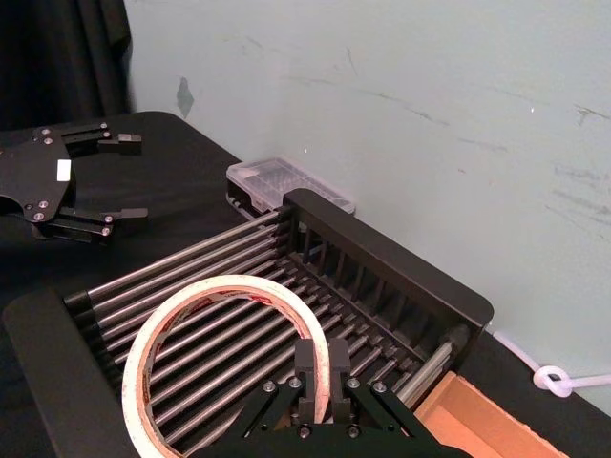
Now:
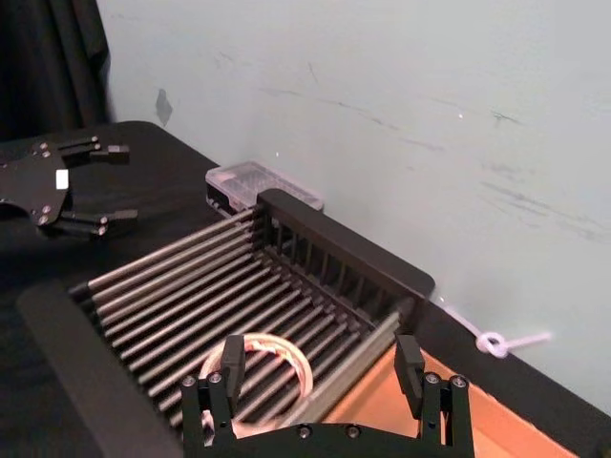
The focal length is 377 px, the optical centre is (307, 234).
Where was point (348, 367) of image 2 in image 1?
hidden
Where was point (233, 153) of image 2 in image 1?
[256, 147]
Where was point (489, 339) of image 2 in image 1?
[549, 374]
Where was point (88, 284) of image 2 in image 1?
[88, 293]
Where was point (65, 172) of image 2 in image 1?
[67, 162]
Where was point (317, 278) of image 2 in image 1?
[348, 292]
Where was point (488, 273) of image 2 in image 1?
[552, 297]
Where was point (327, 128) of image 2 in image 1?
[365, 122]
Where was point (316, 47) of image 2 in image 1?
[356, 29]
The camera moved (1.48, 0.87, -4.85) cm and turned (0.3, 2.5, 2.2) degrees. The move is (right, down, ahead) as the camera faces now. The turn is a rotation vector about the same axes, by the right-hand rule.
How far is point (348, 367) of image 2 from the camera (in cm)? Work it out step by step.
In image 1: hidden, so can't triangulate
Depth ≈ 26.7 cm
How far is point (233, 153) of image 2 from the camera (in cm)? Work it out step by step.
In image 1: (256, 147)
Lens distortion: small
Without the rotation = (256, 147) rotated by (-0.3, -2.5, -2.2) degrees = (236, 151)
Shift in x = 236 − 233 = 3 px, too small to triangulate
Depth ≈ 62.8 cm
